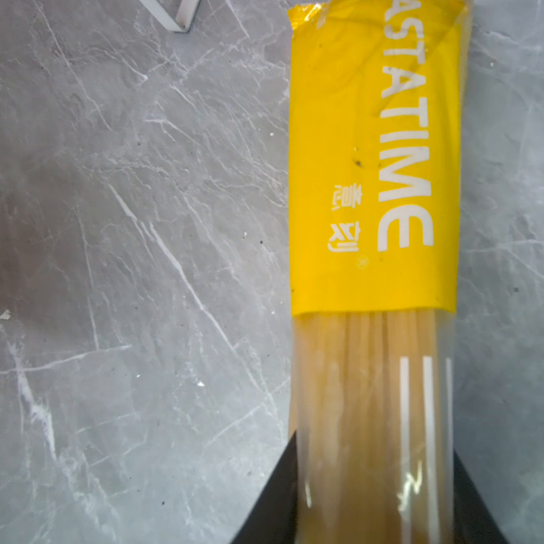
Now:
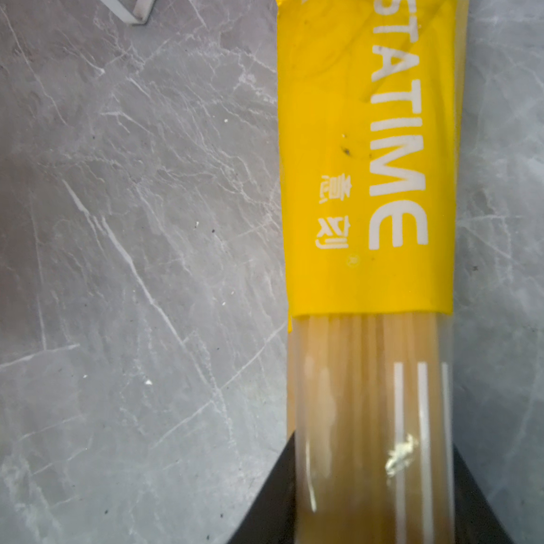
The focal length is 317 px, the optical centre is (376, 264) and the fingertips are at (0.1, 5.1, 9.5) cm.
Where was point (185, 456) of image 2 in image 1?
[238, 454]
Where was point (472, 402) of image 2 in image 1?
[512, 415]
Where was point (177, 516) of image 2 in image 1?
[232, 510]
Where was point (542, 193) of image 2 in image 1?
out of view
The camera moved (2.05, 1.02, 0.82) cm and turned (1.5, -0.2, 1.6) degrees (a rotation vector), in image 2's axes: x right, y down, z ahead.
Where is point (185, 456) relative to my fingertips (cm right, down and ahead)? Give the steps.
In image 1: (238, 454)
Lens distortion: small
Without the rotation = (238, 454) rotated by (-1.5, 0.2, -1.6) degrees = (243, 469)
Disparity in x = 243 - 185 = 58 px
Pixels from centre = 243 - 376 = -133 px
Depth = (focal length · move right - pixels from centre · move ahead) / disparity = (317 · 2.05 - (-133) · 0.82) / 58 = (649.85 - (-109.06)) / 58 = 758.91 / 58 = 13.1 cm
Right of the camera ≈ -7.9 cm
Down from the camera ≈ 7.4 cm
Offset = (right, down, depth) - fingertips = (-7.9, 7.4, 13.1) - (0.1, 5.1, 9.5) = (-8.0, 2.3, 3.6) cm
Is that point where the fingertips would close? no
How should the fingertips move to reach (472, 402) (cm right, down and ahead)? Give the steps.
In image 1: (512, 415)
Lens distortion: small
Without the rotation = (512, 415) rotated by (-1.5, 0.2, -1.6) degrees = (519, 422)
Disparity in x = 519 - 472 = 47 px
Pixels from centre = 519 - 376 = 143 px
Depth = (focal length · move right - pixels from centre · move ahead) / disparity = (317 · 2.05 - 143 · 0.82) / 47 = (649.85 - 117.26) / 47 = 532.59 / 47 = 11.3 cm
Right of the camera ≈ 3.4 cm
Down from the camera ≈ 4.6 cm
Offset = (right, down, depth) - fingertips = (3.4, 4.6, 11.3) - (0.1, 5.1, 9.5) = (3.3, -0.5, 1.8) cm
Is that point where the fingertips would close? no
